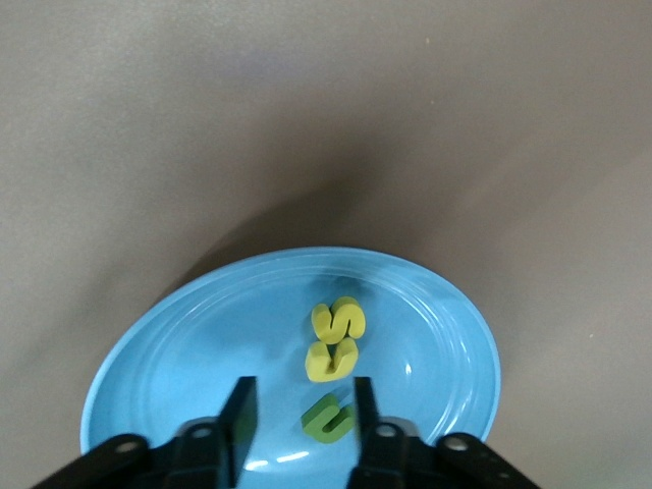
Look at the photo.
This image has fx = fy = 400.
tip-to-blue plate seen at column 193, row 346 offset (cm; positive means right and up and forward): -5.1, 1.7, 1.5
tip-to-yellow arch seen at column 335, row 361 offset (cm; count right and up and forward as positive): 1.3, 0.7, 2.4
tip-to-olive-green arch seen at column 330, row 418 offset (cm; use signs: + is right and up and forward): 1.1, -3.0, 3.9
